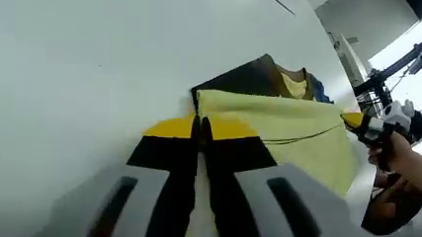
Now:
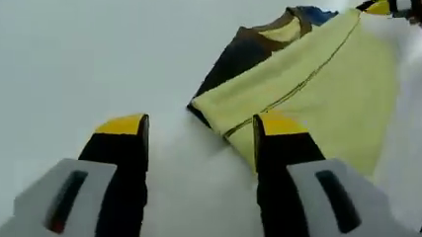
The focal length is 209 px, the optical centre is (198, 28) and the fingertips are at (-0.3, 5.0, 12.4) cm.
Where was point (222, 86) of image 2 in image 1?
[227, 94]
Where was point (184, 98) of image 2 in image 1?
[191, 78]
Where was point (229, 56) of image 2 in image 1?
[245, 72]
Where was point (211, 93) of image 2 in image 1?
[215, 93]
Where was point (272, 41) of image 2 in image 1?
[284, 86]
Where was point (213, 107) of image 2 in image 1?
[210, 106]
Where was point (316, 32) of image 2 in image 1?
[312, 105]
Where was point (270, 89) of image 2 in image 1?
[257, 123]
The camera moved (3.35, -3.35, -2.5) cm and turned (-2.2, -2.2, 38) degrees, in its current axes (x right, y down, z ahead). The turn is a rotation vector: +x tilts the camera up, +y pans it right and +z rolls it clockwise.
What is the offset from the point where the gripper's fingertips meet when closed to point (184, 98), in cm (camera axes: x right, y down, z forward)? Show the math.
Same point in image 1: (191, 78)
Lens distortion: small
Corrected for the turn = (191, 78) rotated by (2.2, 2.2, -38) degrees = (228, 61)
Disparity in x = 228 - 184 = 44 px
Pixels from centre = 228 - 198 = 30 px
Depth = (focal length * move right - pixels from centre * move ahead) / disparity = (209 * 3.35 - 30 * (-2.5)) / 44 = (700.15 - (-75)) / 44 = 775.15 / 44 = 17.6 cm
Right of the camera: about -1.2 cm
Down from the camera: about 6.2 cm
Offset = (right, down, depth) - fingertips = (-1.2, 6.2, 17.6) - (-0.3, 5.0, 12.4) = (-0.9, 1.2, 5.2) cm
Is that point where the fingertips would close? no
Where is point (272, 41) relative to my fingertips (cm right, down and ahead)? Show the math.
Same point in image 1: (284, 86)
Lens distortion: too large to triangulate
Depth: about 24.4 cm
Right of the camera: about 9.0 cm
Down from the camera: about 1.7 cm
Offset = (right, down, depth) - fingertips = (9.0, 1.7, 24.4) - (-0.3, 5.0, 12.4) = (9.3, -3.3, 12.0) cm
Is that point where the fingertips would close? no
